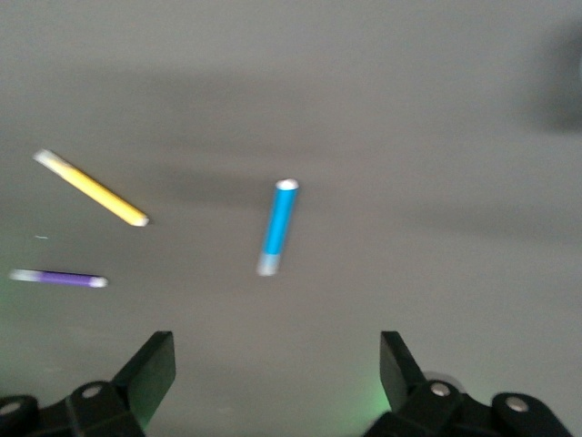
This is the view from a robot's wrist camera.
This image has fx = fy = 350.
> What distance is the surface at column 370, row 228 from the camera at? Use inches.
Roughly 15.4 in.
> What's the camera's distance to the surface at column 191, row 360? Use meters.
The depth is 0.583 m.
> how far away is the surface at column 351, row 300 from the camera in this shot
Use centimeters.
Looks like 45.6 cm.
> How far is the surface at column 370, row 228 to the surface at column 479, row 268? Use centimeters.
My estimate is 13.6 cm.
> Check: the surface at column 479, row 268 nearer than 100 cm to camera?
Yes.
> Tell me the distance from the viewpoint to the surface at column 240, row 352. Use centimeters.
The camera is 55.2 cm from the surface at column 240, row 352.
